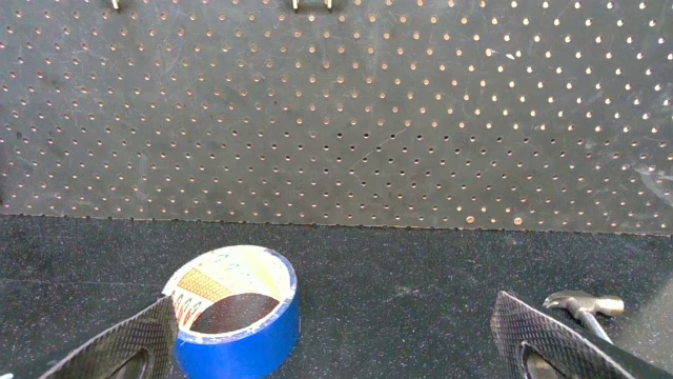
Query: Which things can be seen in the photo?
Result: Blue tape roll, hammer, perforated panel, dark work surface, gripper fingers
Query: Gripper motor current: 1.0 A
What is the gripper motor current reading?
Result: The gripper motor current is 1.0 A.
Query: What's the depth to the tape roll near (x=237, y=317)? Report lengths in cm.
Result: About 26.9 centimeters
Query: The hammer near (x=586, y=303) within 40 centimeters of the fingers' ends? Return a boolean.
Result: True
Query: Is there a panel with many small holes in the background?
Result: Yes, a panel with many small holes stands in the background.
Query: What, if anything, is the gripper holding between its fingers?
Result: The gripper is not holding anything between its fingers.
